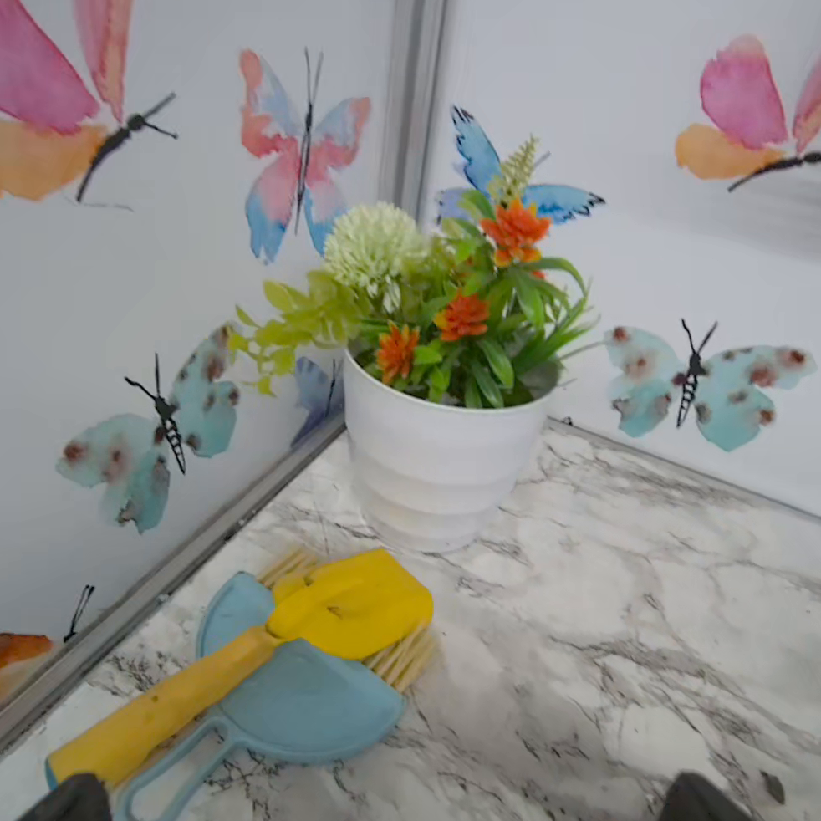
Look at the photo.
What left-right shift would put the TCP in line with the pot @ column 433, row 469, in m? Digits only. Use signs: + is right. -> +0.032
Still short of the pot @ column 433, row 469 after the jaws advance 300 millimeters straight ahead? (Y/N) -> N.
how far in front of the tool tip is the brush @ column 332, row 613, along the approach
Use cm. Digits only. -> 17.3
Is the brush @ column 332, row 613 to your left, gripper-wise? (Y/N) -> Y.
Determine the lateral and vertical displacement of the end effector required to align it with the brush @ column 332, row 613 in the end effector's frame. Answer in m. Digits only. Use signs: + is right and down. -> (-0.023, +0.106)
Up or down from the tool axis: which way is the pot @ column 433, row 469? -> down
